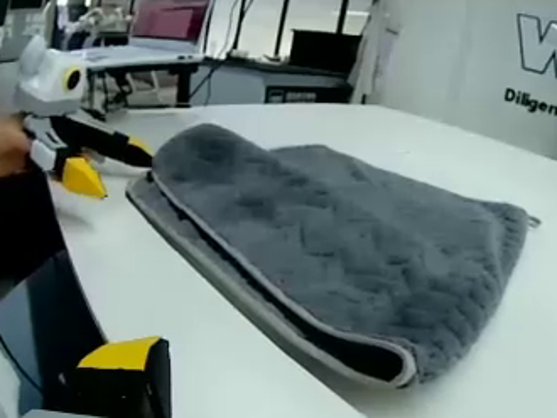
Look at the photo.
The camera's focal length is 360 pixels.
### How far does the camera sit from the spot at pixel 483,32 in millimeters?
2249

### What's the distance to the spot at pixel 529,275 from the camera position in millimeters?
281

### Can you tell how far the spot at pixel 515,42 is from the camera in millimeters?
2091

### Is the spot at pixel 225,236 nearer to the point the photo was taken from than the spot at pixel 198,56?
yep

